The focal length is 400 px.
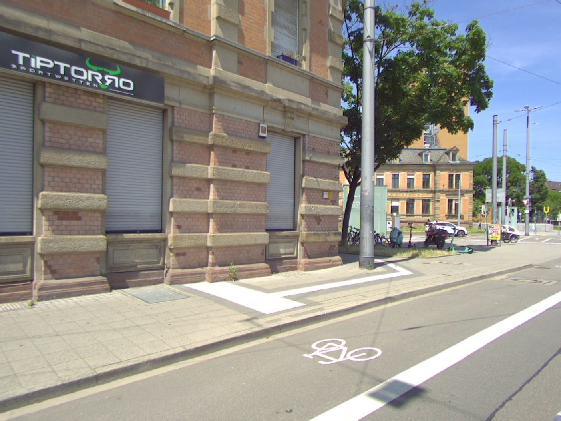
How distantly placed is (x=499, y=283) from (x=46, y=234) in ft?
32.6

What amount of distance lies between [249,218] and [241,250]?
2.37 feet

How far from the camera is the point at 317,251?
34.6ft

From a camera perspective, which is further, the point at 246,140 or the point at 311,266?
the point at 311,266

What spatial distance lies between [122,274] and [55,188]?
72.3 inches

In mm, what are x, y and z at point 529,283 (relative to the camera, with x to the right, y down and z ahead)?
(6114, 1735, 10245)

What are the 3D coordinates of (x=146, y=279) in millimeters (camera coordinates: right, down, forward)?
(-2516, 1242, 7269)

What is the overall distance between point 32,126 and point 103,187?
1.41 meters

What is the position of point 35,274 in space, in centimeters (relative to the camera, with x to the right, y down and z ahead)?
(-382, 96, 593)

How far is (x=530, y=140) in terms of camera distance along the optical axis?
46901 millimetres

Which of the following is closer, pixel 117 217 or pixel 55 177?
pixel 55 177

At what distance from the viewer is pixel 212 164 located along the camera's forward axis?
8.13 metres

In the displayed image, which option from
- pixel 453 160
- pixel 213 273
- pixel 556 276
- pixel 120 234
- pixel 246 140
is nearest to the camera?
pixel 120 234

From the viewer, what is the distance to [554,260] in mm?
16579

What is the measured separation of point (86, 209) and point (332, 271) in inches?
236

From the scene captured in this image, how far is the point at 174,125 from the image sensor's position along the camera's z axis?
24.9ft

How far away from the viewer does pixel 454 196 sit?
68.6m

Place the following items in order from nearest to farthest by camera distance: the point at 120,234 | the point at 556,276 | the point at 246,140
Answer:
the point at 120,234
the point at 246,140
the point at 556,276

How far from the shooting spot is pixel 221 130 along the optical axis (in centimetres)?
829

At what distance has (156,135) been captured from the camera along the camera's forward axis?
301 inches

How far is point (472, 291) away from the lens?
8.88m

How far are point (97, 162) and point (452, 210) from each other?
69982mm

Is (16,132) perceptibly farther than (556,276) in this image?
No
